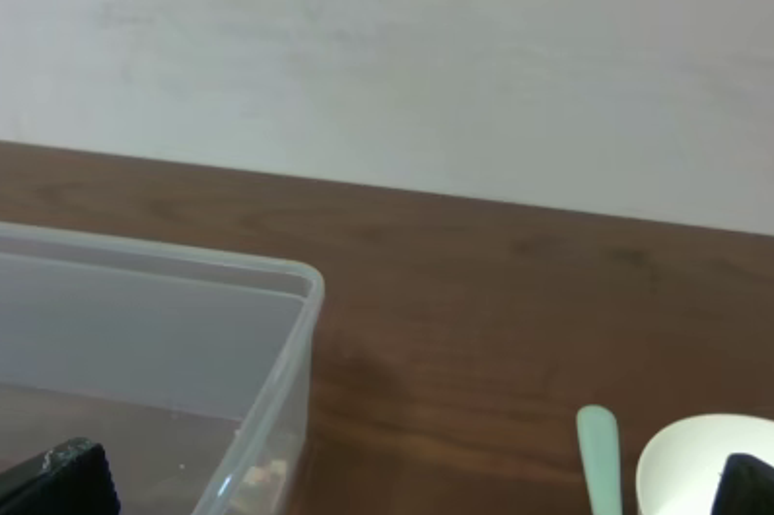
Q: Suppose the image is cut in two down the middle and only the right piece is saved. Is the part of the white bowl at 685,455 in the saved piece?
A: yes
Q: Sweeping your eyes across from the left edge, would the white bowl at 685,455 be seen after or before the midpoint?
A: after
